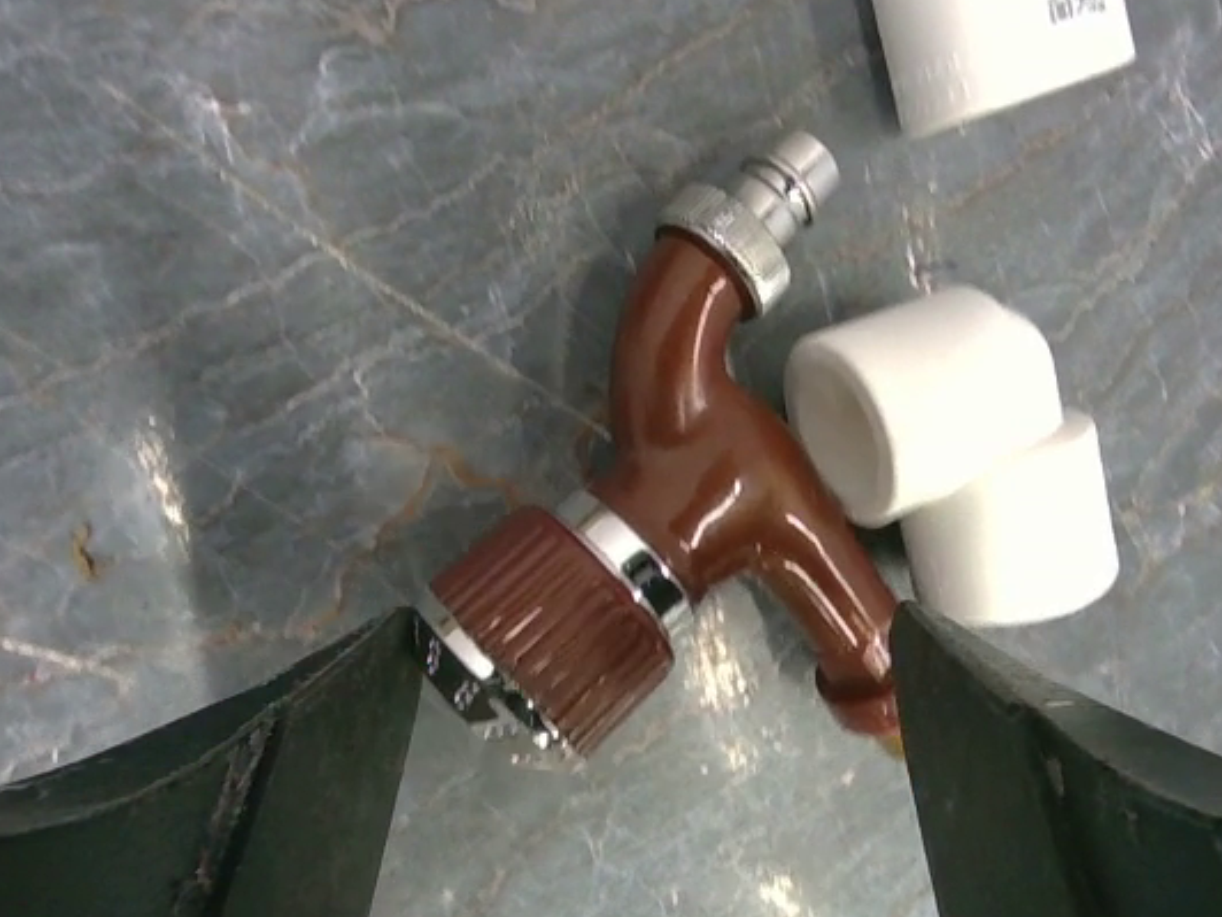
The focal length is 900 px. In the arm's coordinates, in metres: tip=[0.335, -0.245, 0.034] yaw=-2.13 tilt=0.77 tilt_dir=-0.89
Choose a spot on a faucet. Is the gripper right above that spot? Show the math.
Faucet: pixel (547, 628)
Going straight down, the gripper lands at: (655, 630)
Offset right in the picture ~ -0.020 m
Offset up in the picture ~ 0.005 m
Picture right, in the arm's axes = (cos(yaw), sin(yaw)) = (cos(-2.13), sin(-2.13)) = (-0.531, -0.848)
Picture up, in the arm's axes = (-sin(yaw), cos(yaw)) = (0.848, -0.531)
Move = offset right * picture right + offset up * picture up = -0.020 * (-0.531, -0.848) + 0.005 * (0.848, -0.531) = (0.015, 0.014) m
New position = tip + move = (0.335, -0.245) + (0.015, 0.014) = (0.350, -0.231) m
Length of the move = sqrt(0.015**2 + 0.014**2) = 0.021 m
Lined up (within 0.02 m)? 0.021 >= 0.02, so no
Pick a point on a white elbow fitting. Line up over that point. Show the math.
White elbow fitting: pixel (981, 37)
Going straight down, the gripper lands at: (655, 630)
Offset right in the picture ~ 0.048 m
Offset up in the picture ~ 0.091 m
Picture right, in the arm's axes = (cos(yaw), sin(yaw)) = (cos(-2.13), sin(-2.13)) = (-0.531, -0.848)
Picture up, in the arm's axes = (-sin(yaw), cos(yaw)) = (0.848, -0.531)
Move = offset right * picture right + offset up * picture up = 0.048 * (-0.531, -0.848) + 0.091 * (0.848, -0.531) = (0.052, -0.089) m
New position = tip + move = (0.335, -0.245) + (0.052, -0.089) = (0.387, -0.334) m
Length of the move = sqrt(0.052**2 + (-0.089)**2) = 0.103 m
Already lined up (within 0.02 m)? 0.103 >= 0.02, so no
